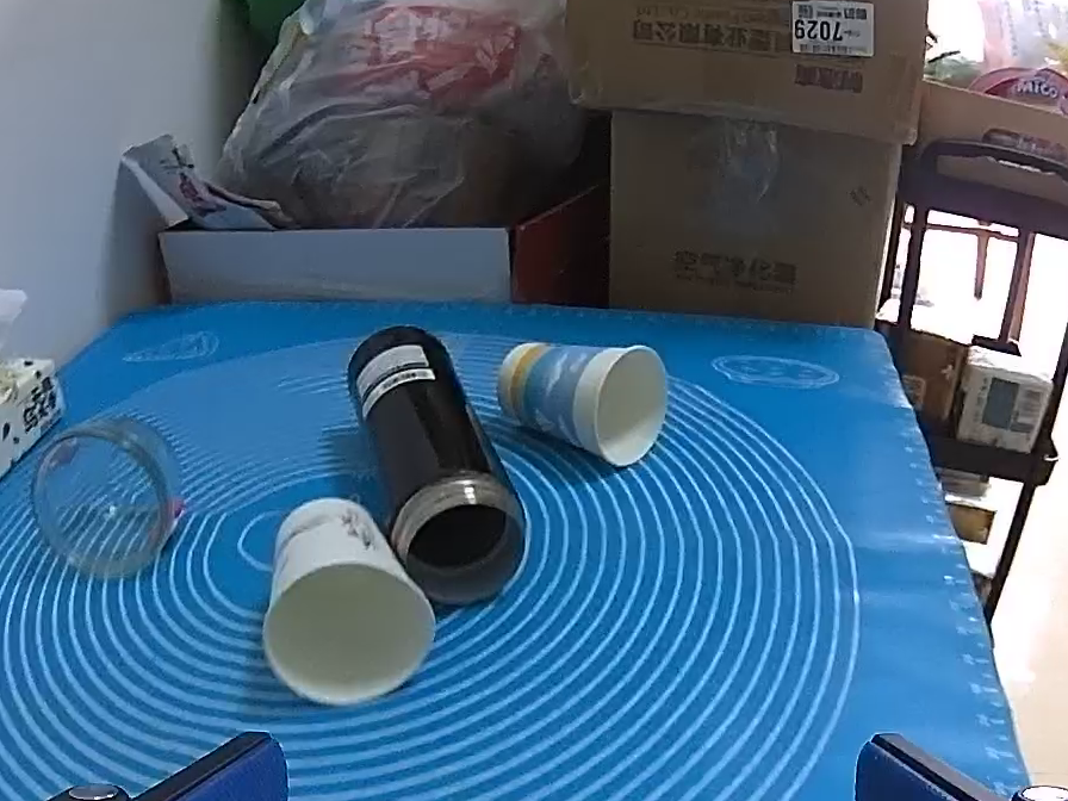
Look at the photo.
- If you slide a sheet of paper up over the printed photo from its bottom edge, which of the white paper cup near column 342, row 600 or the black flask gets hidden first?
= the white paper cup
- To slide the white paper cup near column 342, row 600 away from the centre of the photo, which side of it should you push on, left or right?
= right
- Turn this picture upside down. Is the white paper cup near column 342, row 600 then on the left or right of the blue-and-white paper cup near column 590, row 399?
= right
